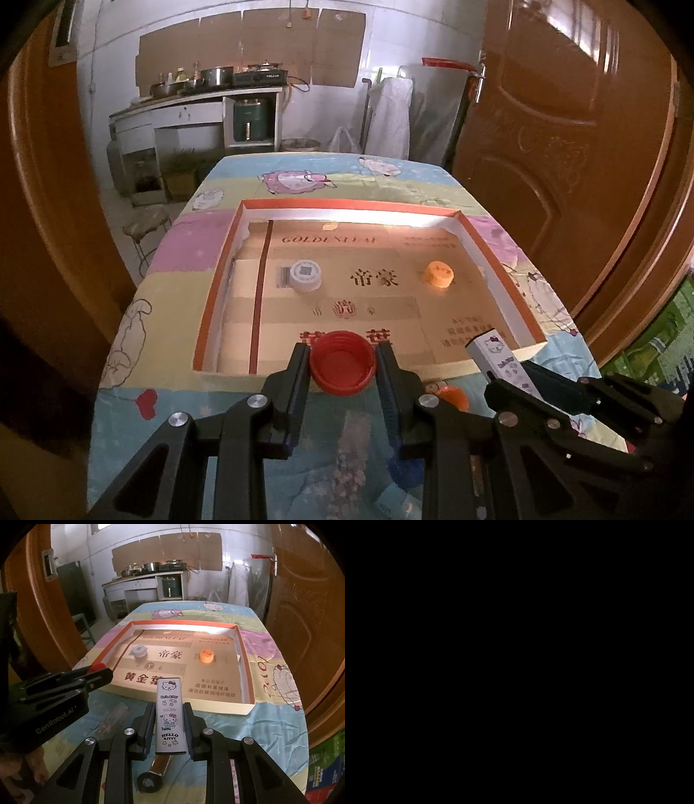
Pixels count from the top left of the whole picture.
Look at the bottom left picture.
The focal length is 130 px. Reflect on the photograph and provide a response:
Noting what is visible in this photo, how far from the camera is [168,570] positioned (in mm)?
1247

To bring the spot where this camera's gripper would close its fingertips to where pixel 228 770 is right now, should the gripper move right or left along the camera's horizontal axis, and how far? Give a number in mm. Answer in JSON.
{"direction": "right", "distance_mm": 25}

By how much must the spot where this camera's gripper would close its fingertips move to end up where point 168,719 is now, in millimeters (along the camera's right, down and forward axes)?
(-3, 4, -21)

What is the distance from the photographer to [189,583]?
1648 millimetres

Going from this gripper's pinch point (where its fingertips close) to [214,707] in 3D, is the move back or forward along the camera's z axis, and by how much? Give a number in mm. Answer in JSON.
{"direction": "forward", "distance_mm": 41}

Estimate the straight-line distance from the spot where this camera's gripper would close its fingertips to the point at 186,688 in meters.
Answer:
0.092

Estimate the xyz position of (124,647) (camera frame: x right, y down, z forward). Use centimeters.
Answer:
(-11.3, -6.0, 31.4)

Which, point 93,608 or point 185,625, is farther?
point 93,608

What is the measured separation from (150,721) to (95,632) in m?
2.420

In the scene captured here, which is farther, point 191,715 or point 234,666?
point 234,666

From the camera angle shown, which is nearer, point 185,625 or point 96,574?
point 185,625

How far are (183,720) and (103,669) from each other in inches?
4.03

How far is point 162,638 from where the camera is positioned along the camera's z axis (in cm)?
32.9

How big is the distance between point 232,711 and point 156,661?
17.1cm

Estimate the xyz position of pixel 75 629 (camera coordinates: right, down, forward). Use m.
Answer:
(-0.264, -0.119, 0.291)

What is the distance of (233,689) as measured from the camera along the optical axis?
20.3 centimetres

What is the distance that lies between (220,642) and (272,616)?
0.848 m

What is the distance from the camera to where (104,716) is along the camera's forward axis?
0.637 ft

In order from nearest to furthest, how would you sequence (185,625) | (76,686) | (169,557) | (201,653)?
(76,686), (201,653), (185,625), (169,557)

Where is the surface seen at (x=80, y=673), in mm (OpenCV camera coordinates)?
(-112, 3, 139)

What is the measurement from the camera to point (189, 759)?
5.49 inches

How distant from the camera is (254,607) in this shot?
3.855 ft

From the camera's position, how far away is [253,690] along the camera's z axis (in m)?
0.160

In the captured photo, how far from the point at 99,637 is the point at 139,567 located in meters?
1.330

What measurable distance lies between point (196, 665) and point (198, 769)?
177 mm

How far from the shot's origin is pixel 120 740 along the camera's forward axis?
6.5 centimetres

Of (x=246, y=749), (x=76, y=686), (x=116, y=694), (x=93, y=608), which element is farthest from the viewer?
(x=93, y=608)
